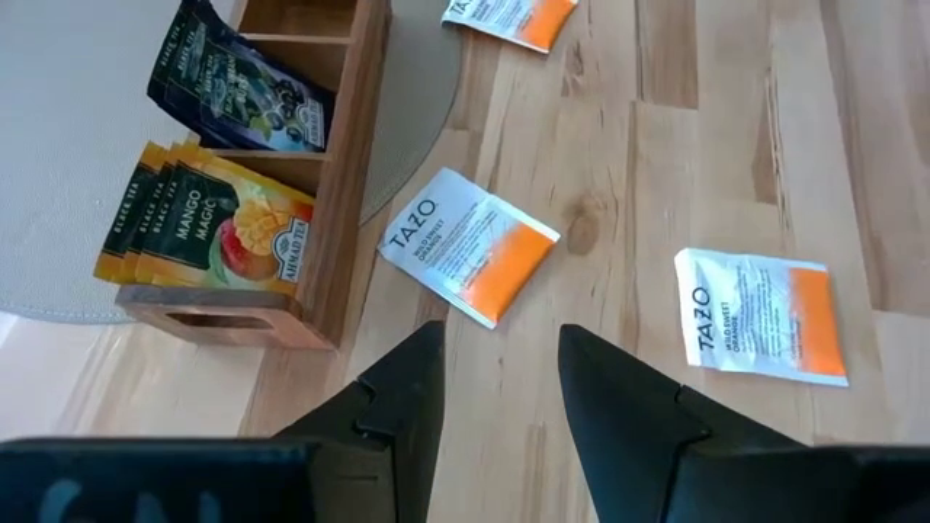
- Would a gripper starting at the left edge of the image have less or more risk of hitting the wooden tray at pixel <317, 48> than one at the right edge?
A. less
B. more
- B
- If you were moving the wooden tray at pixel <317, 48> instead, would you move it left or right, as the camera sees it, to put it dead centre?
A. left
B. right
- B
